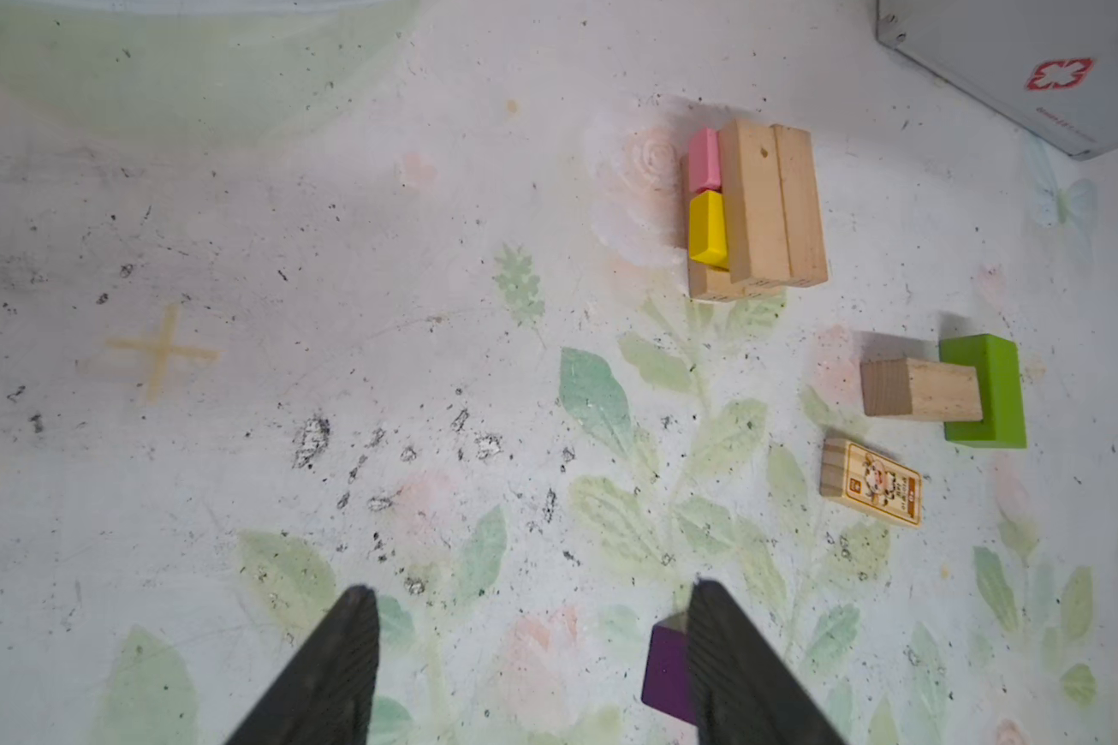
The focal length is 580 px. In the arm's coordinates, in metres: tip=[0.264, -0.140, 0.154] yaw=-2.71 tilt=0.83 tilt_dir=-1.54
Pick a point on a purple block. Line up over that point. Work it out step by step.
Purple block: pixel (669, 694)
Spot straight below the gripper: (384, 536)
Offset right in the picture: about 0.122 m
Offset up in the picture: about -0.064 m
Picture right, in the arm's axes = (cos(yaw), sin(yaw)) = (cos(-2.71), sin(-2.71)) = (-0.908, -0.418)
Picture up, in the arm's axes = (-sin(yaw), cos(yaw)) = (0.418, -0.908)
Move = offset right * picture right + offset up * picture up = 0.122 * (-0.908, -0.418) + (-0.064) * (0.418, -0.908) = (-0.138, 0.007) m
Target = tip + move = (0.264, -0.140) + (-0.138, 0.007) = (0.126, -0.133) m
Length of the move = sqrt((-0.138)^2 + 0.007^2) = 0.138 m
Already lined up (within 0.02 m)? 0.138 >= 0.02, so no
